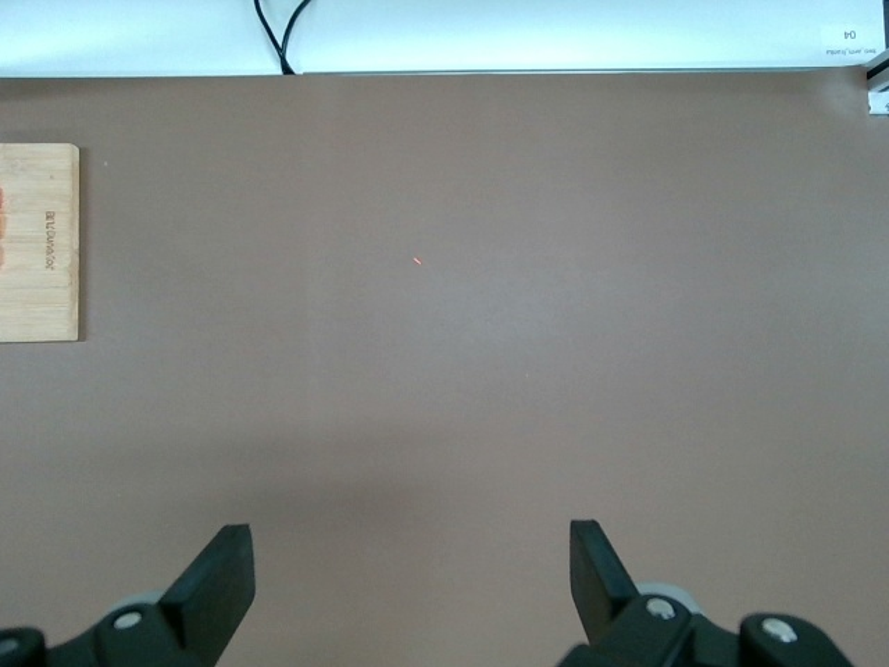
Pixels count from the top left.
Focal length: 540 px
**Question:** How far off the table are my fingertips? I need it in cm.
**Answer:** The tips are 50.1 centimetres up.

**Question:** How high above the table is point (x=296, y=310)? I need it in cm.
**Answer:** It's 0.0 centimetres up.

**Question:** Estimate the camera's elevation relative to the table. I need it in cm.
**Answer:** The camera is at 66.7 centimetres.

